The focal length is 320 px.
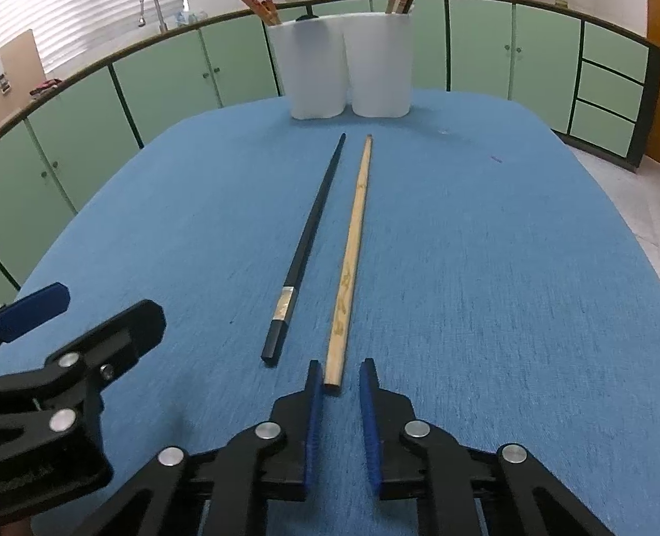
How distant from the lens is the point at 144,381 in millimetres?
134

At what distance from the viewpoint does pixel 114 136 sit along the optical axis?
1104mm

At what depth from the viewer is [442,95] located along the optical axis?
377mm

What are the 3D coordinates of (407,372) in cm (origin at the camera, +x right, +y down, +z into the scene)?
(3.2, 4.2, 12.2)

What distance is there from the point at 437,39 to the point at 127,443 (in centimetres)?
200.3

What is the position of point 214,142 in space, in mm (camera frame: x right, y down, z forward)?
(-141, -155, 352)

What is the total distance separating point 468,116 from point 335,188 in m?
0.21

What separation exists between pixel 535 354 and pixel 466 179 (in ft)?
0.47

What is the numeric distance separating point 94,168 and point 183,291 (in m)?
1.41

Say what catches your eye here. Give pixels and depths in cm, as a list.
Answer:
- blue tablecloth (496, 272): 15.2 cm
- black chopstick (307, 241): 18.4 cm
- wooden chopstick (354, 241): 17.6 cm

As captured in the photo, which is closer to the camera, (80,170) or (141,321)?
(141,321)

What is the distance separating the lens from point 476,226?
0.18 meters

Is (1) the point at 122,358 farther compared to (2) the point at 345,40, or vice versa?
(2) the point at 345,40

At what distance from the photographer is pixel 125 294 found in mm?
184

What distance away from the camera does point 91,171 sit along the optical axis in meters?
1.08

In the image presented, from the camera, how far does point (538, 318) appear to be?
0.13m

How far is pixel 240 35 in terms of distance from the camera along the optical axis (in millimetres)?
1376

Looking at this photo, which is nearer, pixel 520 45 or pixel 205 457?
pixel 205 457
